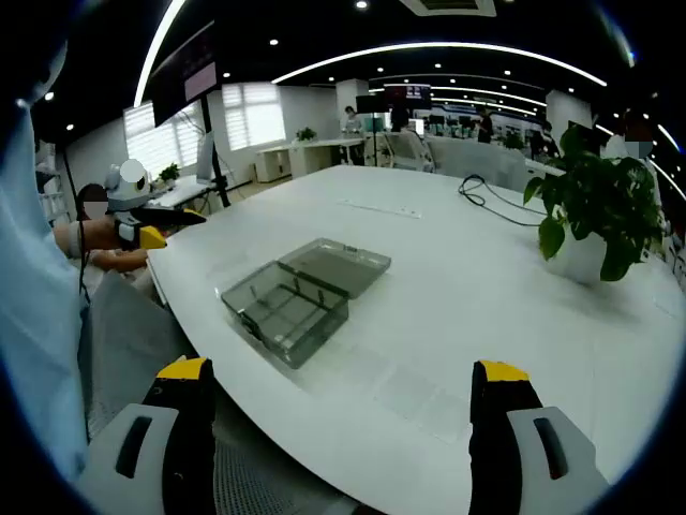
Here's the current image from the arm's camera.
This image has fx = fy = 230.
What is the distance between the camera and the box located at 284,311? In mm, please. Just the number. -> 337
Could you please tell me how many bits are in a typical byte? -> Eight bits
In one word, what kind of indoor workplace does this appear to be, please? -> Office
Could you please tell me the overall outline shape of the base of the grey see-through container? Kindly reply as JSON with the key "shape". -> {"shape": "rectangular"}
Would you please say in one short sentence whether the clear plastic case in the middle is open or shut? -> The plastic case is open.
